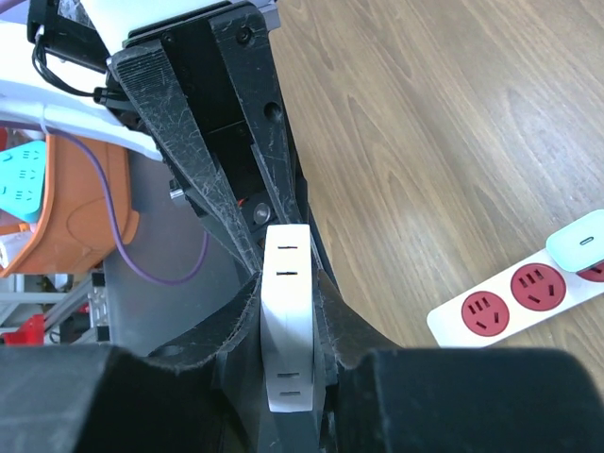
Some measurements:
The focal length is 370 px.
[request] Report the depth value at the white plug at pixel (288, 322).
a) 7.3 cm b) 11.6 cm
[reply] b) 11.6 cm
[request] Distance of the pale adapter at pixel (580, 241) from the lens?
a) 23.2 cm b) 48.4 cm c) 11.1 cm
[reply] a) 23.2 cm
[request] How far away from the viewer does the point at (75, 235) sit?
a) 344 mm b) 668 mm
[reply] b) 668 mm
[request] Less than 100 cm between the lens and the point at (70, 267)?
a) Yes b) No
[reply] a) Yes
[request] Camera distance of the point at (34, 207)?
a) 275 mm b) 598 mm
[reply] b) 598 mm
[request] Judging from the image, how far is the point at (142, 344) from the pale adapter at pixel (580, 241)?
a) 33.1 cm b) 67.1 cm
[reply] b) 67.1 cm
